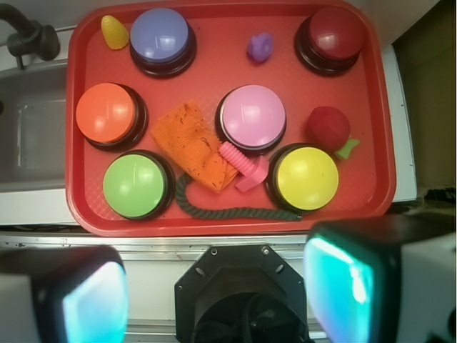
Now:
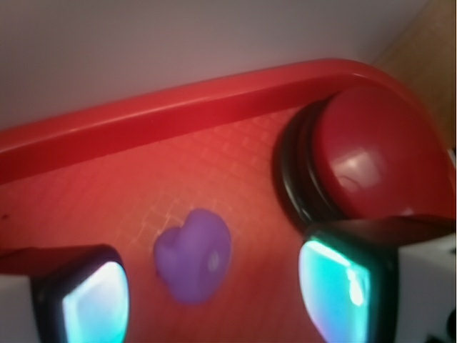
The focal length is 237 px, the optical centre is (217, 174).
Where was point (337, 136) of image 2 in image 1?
[316, 21]
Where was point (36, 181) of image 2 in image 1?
[211, 19]
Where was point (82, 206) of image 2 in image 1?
[225, 31]
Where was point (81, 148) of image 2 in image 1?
[229, 11]
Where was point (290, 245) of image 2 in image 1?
[293, 63]
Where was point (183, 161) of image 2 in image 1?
[263, 25]
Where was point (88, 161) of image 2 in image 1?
[229, 17]
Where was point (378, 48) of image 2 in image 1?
out of view
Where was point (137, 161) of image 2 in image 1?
[246, 21]
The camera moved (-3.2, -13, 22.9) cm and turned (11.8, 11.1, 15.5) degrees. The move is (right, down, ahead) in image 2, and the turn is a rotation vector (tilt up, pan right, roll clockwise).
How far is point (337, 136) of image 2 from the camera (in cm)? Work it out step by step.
Same point in image 1: (316, 21)
Lens distortion: too large to triangulate
Depth ~ 9.6 cm
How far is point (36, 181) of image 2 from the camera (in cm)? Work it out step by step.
Same point in image 1: (211, 19)
Lens distortion: too large to triangulate
Depth ~ 10.7 cm
